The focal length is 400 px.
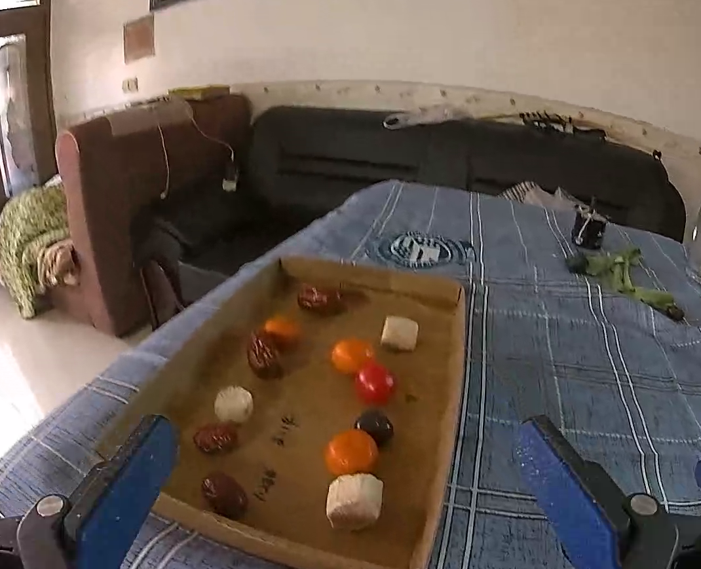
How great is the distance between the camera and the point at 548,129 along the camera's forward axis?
4.369 ft

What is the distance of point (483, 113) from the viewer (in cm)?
150.7

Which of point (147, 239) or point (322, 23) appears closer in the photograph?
point (147, 239)

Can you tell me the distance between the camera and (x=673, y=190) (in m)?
1.13

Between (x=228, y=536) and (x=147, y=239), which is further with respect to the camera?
(x=147, y=239)

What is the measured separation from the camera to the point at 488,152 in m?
1.36

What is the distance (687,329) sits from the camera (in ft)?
1.17

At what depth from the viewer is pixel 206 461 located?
0.779 ft

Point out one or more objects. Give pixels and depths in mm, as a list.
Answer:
- shallow cardboard tray (453, 383): 290 mm
- dark plum (373, 425): 255 mm
- red tomato (373, 383): 284 mm

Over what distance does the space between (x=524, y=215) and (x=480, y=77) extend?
1062mm

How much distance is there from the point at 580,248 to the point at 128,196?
1464 mm

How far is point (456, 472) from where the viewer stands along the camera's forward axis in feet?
0.80

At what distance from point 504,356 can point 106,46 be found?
3047 mm

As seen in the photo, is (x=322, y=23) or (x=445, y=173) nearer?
(x=445, y=173)

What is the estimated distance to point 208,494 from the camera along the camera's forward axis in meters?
0.20

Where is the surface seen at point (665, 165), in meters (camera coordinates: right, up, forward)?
(1.312, 0.512, 1.251)

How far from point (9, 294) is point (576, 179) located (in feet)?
9.89

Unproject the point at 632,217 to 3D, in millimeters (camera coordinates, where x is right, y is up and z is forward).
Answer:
(1027, 256, 1197)
